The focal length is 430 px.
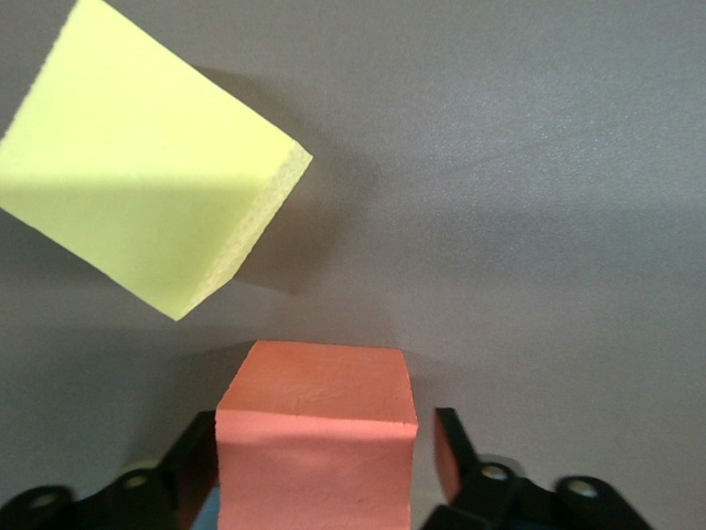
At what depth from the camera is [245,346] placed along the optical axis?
0.179 m

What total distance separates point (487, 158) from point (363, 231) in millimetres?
57

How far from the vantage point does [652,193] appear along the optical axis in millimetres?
172

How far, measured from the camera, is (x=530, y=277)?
0.178m

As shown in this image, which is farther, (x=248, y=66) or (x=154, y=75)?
(x=248, y=66)

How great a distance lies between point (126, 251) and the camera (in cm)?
11.3

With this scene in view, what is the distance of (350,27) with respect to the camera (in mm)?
161

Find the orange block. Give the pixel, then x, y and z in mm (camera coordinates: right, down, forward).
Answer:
(313, 441), at (-12, 50, 122)

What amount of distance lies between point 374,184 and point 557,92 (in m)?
0.080

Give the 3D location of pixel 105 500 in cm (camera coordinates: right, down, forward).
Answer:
(-6.2, 5.8, 10.4)

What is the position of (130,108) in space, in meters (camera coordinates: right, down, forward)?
(-0.056, -0.040, 0.106)

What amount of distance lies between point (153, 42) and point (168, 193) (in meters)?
0.037

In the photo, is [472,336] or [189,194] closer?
[189,194]

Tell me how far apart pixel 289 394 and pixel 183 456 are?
0.112 feet

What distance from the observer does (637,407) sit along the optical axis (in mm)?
188

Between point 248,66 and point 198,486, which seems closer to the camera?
point 198,486

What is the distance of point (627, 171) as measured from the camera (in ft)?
0.559

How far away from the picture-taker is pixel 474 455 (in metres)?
0.118
